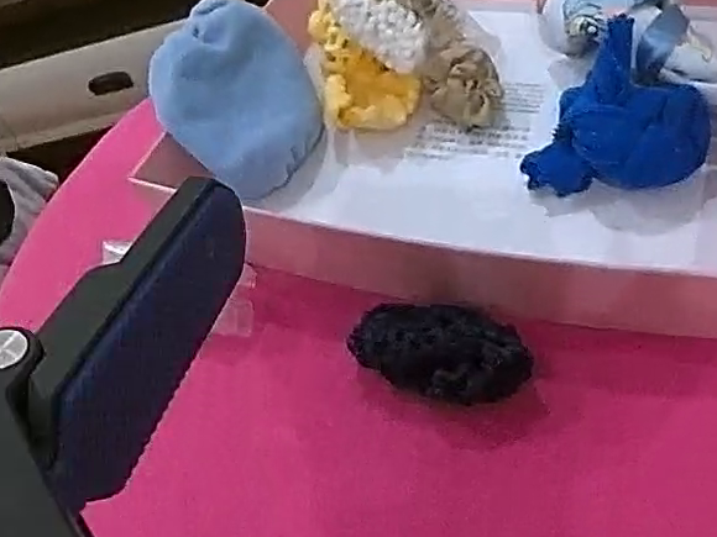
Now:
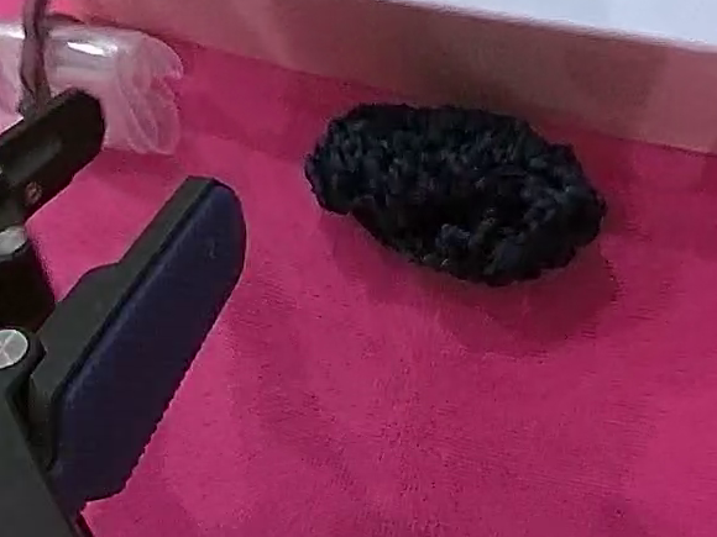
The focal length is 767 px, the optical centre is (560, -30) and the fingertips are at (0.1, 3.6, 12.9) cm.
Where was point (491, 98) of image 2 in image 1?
[462, 299]
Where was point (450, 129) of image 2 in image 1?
[437, 316]
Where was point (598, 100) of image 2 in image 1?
[529, 298]
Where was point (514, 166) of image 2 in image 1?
[476, 336]
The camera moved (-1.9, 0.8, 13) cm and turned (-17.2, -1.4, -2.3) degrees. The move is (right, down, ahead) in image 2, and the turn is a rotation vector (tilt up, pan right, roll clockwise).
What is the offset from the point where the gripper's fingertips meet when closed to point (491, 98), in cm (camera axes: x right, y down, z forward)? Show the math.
Same point in image 1: (462, 299)
Lens distortion: too large to triangulate
Estimated depth ≈ 21.0 cm
Right of the camera = (x - centre x) × depth / focal length = (491 - 560) × 21.0 / 767 = -1.9 cm
Down from the camera = (y - centre y) × depth / focal length = (98 - (-30)) × 21.0 / 767 = 3.5 cm
Offset = (right, down, depth) - fingertips = (-1.9, 3.5, 21.0) - (0.1, 3.6, 12.9) = (-2.0, -0.1, 8.1) cm
Is that point where the fingertips would close? no
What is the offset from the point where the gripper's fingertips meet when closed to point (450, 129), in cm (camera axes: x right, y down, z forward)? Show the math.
Same point in image 1: (437, 316)
Lens distortion: too large to triangulate
Estimated depth ≈ 19.3 cm
Right of the camera = (x - centre x) × depth / focal length = (450 - 560) × 19.3 / 767 = -2.8 cm
Down from the camera = (y - centre y) × depth / focal length = (129 - (-30)) × 19.3 / 767 = 4.0 cm
Offset = (right, down, depth) - fingertips = (-2.8, 4.0, 19.3) - (0.1, 3.6, 12.9) = (-2.9, 0.4, 6.4) cm
Is that point where the fingertips would close? no
